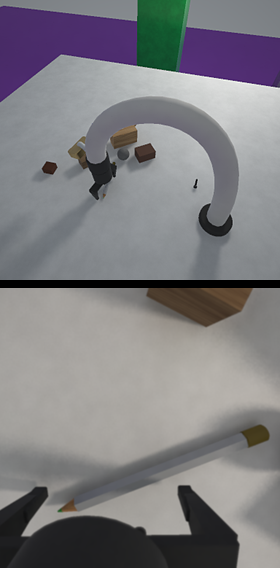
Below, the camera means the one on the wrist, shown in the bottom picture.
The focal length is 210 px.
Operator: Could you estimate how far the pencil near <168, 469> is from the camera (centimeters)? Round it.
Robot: 13
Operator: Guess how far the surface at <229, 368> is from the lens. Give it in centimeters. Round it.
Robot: 12
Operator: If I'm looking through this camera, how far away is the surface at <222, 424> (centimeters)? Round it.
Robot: 13
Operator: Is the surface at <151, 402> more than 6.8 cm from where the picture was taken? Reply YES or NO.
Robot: YES
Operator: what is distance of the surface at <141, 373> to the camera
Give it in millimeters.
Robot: 119
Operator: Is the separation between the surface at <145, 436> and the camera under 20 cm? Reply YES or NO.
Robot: YES
